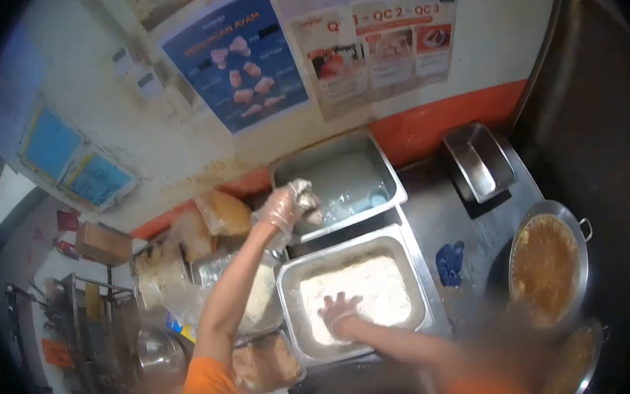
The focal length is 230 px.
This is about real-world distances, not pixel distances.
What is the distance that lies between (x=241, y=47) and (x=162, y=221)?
65.1 cm

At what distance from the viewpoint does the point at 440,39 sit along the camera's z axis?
0.41m

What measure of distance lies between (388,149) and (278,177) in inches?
15.61

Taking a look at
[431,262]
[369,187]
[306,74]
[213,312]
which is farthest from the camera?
[431,262]

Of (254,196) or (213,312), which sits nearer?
(213,312)

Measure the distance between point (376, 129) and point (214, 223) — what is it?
1.836ft

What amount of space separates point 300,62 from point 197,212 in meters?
0.54

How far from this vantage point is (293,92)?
476 millimetres

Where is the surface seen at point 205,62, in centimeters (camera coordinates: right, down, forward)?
(-20.9, -25.1, 33.7)

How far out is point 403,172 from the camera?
872 millimetres

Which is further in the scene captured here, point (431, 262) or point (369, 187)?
point (431, 262)

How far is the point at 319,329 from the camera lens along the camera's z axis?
0.54m

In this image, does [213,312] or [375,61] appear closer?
[213,312]

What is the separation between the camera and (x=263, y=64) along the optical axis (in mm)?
391

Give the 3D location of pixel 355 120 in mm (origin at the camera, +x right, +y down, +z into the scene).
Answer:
(116, -220, 622)

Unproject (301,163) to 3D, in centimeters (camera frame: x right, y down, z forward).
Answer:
(-4.2, -10.2, 68.6)

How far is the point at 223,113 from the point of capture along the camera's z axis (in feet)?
1.52

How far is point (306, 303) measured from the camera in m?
0.59

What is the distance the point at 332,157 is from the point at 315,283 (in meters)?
0.38

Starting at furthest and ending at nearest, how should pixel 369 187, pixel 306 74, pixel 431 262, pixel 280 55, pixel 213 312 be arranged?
pixel 431 262, pixel 369 187, pixel 306 74, pixel 280 55, pixel 213 312

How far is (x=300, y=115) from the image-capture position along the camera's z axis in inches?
21.68

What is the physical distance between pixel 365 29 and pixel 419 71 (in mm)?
215

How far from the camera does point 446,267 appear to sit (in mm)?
684
